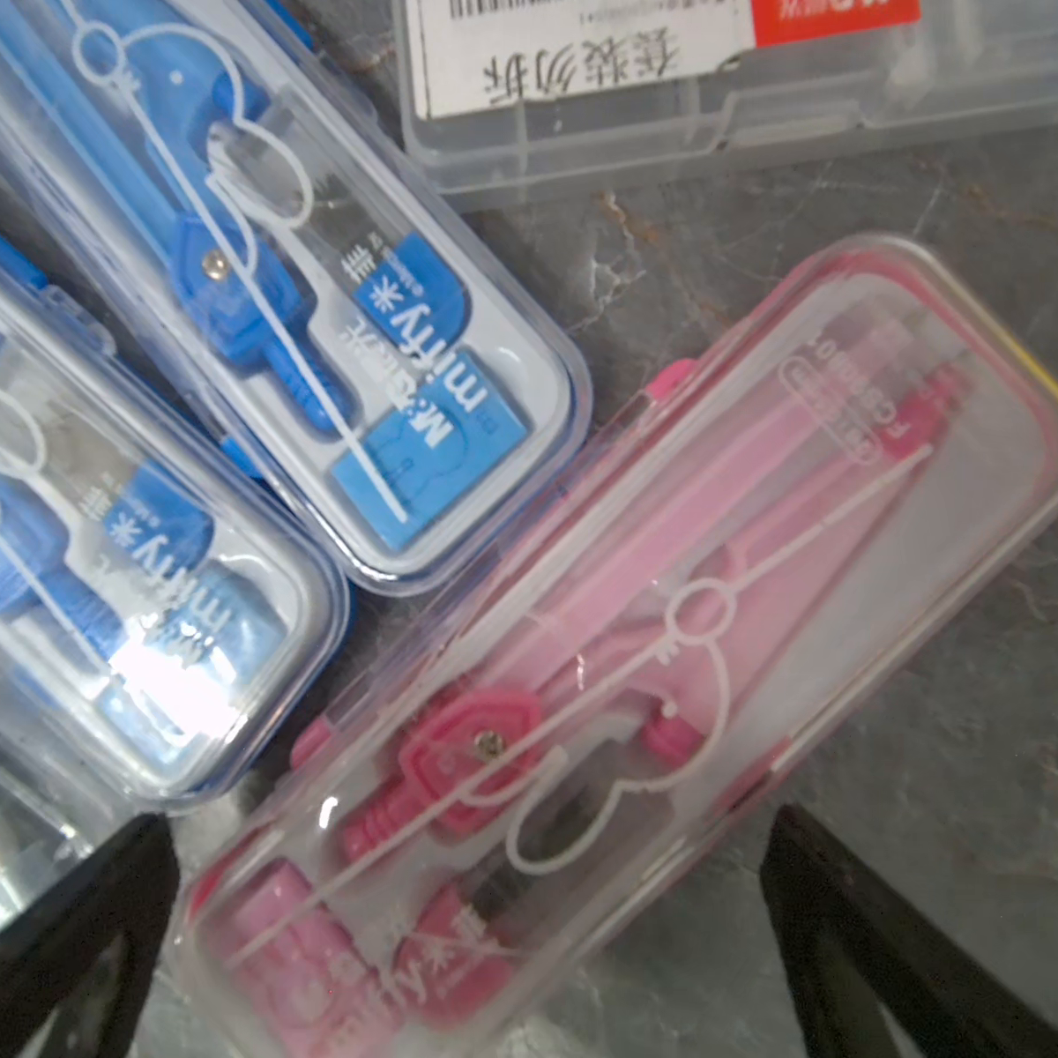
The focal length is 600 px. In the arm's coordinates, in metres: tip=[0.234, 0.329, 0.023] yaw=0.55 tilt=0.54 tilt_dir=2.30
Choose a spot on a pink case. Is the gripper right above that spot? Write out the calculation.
Pink case: pixel (820, 487)
Spot straight below the gripper: (462, 854)
Gap right in the image ≈ 0.054 m
Gap up in the image ≈ 0.054 m
Image right, in the arm's axes = (cos(yaw), sin(yaw)) = (cos(0.55), sin(0.55)) = (0.853, 0.523)
Image up, in the arm's axes = (-sin(yaw), cos(yaw)) = (-0.523, 0.853)
Move = gap right × image right + gap up × image up = 0.054 × (0.853, 0.523) + 0.054 × (-0.523, 0.853) = (0.018, 0.074) m
Target = tip + move = (0.234, 0.329) + (0.018, 0.074) = (0.252, 0.403) m
Length of the move = √(0.018² + 0.074²) = 0.076 m
Lined up (within 0.02 m)? 0.076 ≥ 0.02, so no
